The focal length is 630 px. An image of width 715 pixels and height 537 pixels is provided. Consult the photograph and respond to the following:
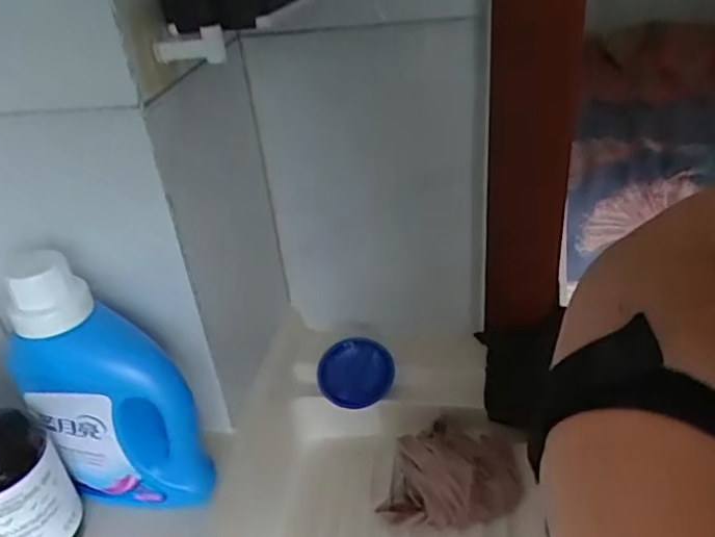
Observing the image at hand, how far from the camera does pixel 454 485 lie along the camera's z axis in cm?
57.9

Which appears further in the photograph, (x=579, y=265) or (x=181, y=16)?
(x=579, y=265)

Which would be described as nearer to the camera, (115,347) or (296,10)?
(115,347)

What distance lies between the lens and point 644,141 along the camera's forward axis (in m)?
1.727

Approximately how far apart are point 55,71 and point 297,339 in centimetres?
43.0

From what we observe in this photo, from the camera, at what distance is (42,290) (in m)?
0.432

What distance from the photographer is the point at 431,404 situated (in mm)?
680

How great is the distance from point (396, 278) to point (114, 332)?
1.334 feet

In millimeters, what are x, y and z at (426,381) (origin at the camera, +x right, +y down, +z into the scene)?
(76, 125, 697)

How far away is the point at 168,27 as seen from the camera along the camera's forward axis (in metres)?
0.436

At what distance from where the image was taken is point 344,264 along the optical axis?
77.3 cm

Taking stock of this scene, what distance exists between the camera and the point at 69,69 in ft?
1.390

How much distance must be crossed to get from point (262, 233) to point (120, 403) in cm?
31.2

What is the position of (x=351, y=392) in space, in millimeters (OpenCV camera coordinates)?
(-7, 138, 694)

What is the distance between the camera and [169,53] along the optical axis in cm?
45.3

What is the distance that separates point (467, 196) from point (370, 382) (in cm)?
24.3

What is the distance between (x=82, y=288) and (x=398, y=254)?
40.7 centimetres

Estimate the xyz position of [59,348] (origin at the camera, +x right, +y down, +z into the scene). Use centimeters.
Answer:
(-21.5, 5.7, 44.1)

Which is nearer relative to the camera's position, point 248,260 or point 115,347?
point 115,347

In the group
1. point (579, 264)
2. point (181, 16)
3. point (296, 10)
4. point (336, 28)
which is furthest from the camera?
point (579, 264)

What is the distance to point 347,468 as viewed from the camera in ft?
2.389

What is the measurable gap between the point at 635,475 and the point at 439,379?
0.504 meters

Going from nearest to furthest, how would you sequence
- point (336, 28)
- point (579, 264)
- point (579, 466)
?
point (579, 466), point (336, 28), point (579, 264)
